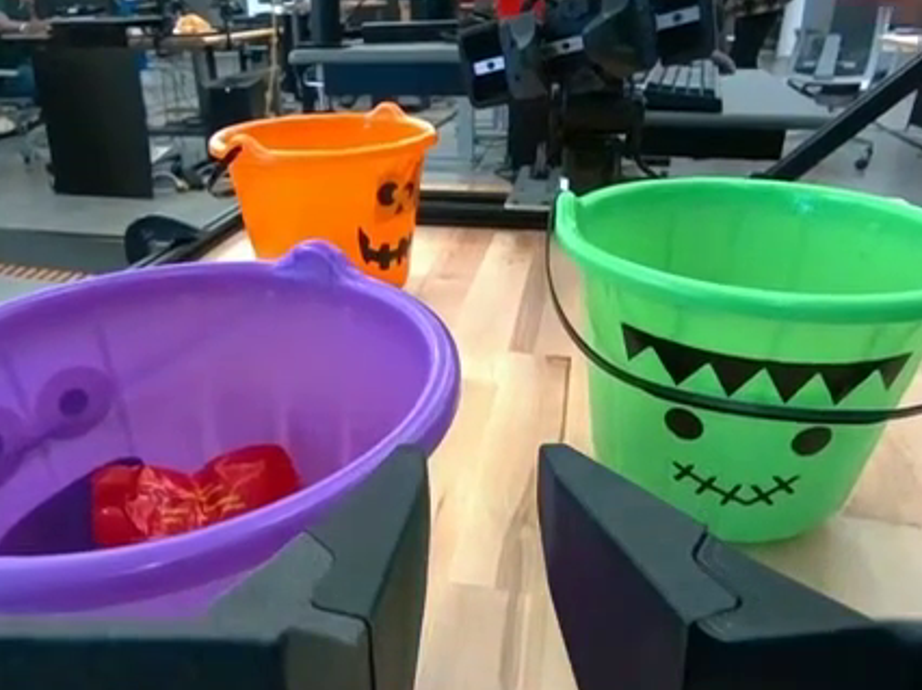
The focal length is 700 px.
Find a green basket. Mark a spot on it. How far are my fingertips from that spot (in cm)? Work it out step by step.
Where the fingertips would meet: pixel (486, 473), depth ≈ 11.0 cm
Green basket: pixel (778, 260), depth ≈ 36.4 cm
Forward = object depth - fingertip depth = 36.4 - 11.0 = 25.4 cm
Right of the fingertips ≈ 17.6 cm
Down from the fingertips ≈ -6.6 cm
Straight-line distance = √(forward² + right² + down²) = √(25.4² + 17.6² + (-6.6)²) = 31.6 cm
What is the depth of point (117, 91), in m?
3.941
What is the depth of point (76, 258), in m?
3.239
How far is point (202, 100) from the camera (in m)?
4.453
